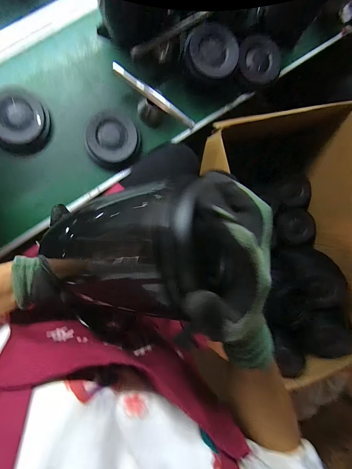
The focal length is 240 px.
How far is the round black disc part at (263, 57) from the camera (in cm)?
56.9
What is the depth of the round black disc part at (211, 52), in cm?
51.4
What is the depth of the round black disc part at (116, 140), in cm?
53.5
